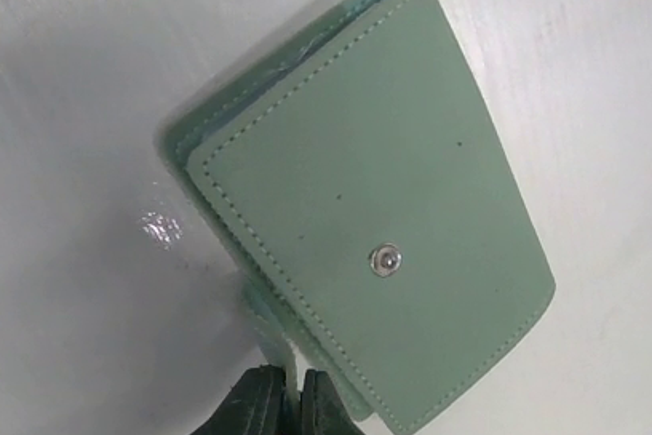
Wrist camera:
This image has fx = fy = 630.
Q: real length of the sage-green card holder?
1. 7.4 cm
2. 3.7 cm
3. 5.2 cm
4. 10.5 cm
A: 4
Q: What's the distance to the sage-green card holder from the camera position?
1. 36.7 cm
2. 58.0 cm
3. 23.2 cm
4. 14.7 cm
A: 4
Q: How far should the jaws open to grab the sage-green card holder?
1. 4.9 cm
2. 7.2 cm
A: 2
